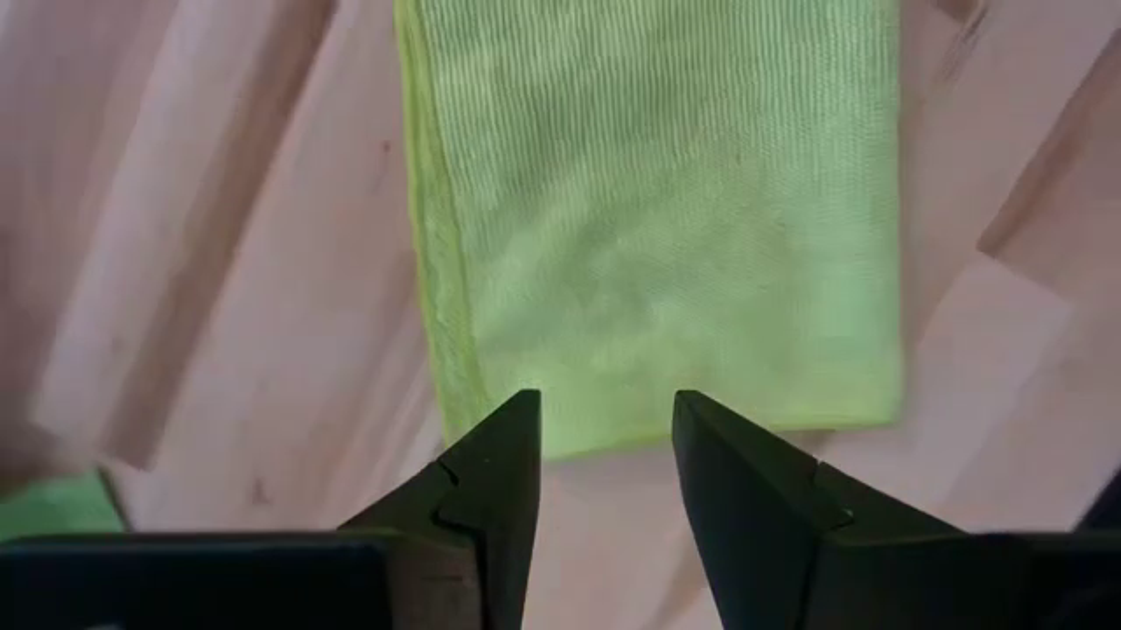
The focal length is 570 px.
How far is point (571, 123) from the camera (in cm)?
17.5
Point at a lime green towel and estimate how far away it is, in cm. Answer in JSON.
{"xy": [655, 195], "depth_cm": 18.0}
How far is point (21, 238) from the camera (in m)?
0.18
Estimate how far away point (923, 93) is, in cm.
17.6
